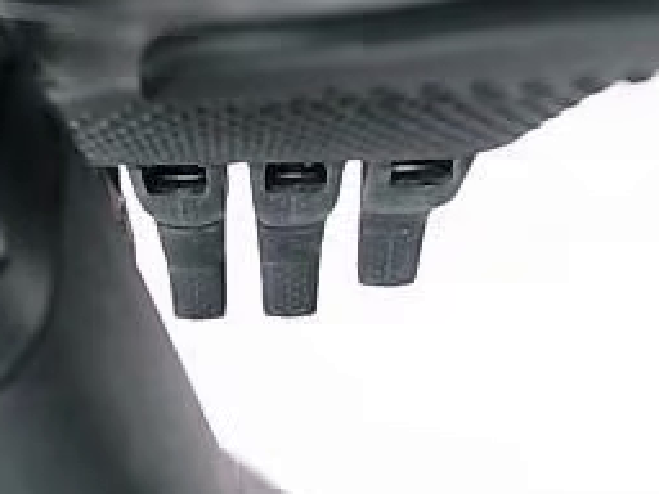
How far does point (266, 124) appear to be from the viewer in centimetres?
8.7

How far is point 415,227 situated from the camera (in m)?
0.159

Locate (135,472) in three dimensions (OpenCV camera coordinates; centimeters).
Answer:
(-1.6, 1.8, 5.9)

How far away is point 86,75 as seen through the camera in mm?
65

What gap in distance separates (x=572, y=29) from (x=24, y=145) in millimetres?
41

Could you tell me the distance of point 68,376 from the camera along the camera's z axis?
0.055 m

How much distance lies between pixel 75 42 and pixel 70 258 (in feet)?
0.055

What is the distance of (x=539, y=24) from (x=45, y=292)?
1.61 inches

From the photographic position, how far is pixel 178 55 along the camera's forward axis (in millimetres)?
64

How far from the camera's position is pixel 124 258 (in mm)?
64

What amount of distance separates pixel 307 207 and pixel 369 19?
0.310 ft

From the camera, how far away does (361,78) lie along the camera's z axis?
6.9 centimetres

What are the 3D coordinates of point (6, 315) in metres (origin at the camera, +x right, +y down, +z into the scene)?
(-0.022, 0.004, 0.050)

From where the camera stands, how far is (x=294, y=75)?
2.65 inches

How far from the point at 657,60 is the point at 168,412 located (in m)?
0.048

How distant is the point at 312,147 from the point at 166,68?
3.1cm

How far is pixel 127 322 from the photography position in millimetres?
62

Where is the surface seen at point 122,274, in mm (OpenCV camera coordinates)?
(-17, 2, 63)
